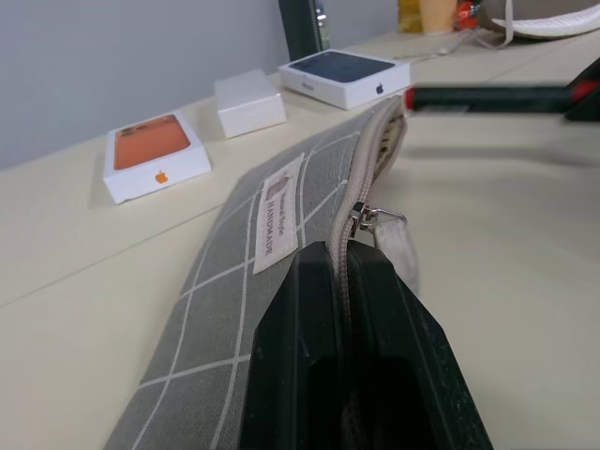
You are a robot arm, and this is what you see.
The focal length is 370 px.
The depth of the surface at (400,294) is 70 millimetres.
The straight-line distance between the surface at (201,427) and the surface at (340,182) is 85 millimetres.
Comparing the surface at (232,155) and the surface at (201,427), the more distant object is the surface at (232,155).
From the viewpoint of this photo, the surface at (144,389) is 142 millimetres away.
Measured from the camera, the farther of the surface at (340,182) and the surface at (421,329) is the surface at (340,182).
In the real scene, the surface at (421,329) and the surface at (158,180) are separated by 309 millimetres, point to point.
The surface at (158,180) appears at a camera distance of 330 millimetres.
